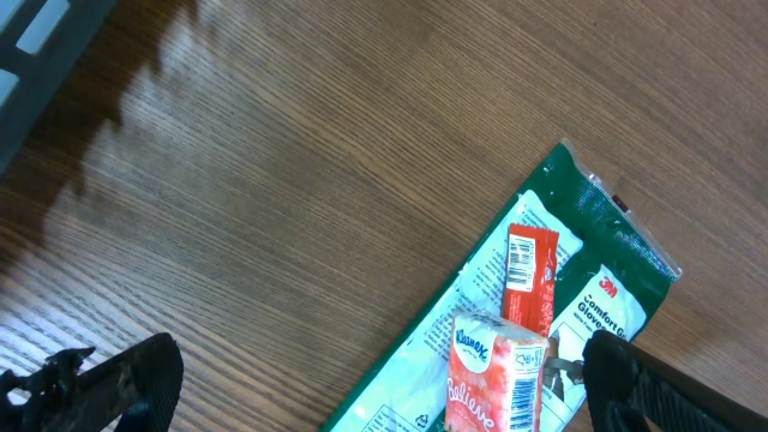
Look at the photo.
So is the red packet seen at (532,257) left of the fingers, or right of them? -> Right.
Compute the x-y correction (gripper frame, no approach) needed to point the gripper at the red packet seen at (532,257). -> Right: 8.9 centimeters, down: 5.2 centimeters.
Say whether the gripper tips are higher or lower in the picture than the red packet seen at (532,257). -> Lower.
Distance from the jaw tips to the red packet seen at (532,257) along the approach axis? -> Approx. 12.9 centimeters.
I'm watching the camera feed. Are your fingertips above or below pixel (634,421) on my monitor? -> Above.
